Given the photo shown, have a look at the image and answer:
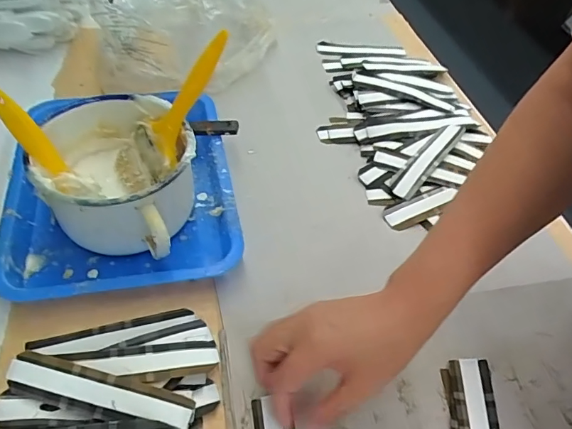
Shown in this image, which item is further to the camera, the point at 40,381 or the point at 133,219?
the point at 133,219

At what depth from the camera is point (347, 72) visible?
672 mm

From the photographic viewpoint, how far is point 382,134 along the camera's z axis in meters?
0.578

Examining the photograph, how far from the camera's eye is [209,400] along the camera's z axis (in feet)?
1.217

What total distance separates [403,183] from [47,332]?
39.1cm

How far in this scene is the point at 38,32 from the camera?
2.026 ft

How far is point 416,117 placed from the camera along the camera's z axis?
0.594 m

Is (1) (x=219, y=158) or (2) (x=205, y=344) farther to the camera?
(1) (x=219, y=158)

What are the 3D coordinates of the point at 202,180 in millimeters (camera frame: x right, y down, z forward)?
(-95, -39, 527)

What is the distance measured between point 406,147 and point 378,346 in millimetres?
310

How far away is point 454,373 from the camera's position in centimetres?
39.6

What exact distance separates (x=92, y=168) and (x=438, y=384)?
0.403m

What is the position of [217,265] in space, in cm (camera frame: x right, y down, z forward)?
(-6.3, 4.7, 42.7)

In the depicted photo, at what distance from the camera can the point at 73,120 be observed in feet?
1.526

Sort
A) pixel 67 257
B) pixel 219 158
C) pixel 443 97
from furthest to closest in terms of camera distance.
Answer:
pixel 443 97 → pixel 219 158 → pixel 67 257

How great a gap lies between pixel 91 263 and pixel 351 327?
26.5 centimetres

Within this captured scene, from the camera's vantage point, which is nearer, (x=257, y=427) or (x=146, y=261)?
(x=257, y=427)

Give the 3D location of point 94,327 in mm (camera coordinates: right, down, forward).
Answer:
(-168, 99, 403)

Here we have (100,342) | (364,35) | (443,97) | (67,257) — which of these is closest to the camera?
(100,342)

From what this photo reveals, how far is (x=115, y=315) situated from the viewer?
0.413 metres

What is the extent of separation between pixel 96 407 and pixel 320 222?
280mm

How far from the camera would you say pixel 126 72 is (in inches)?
21.95

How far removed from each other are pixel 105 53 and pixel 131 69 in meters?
0.055
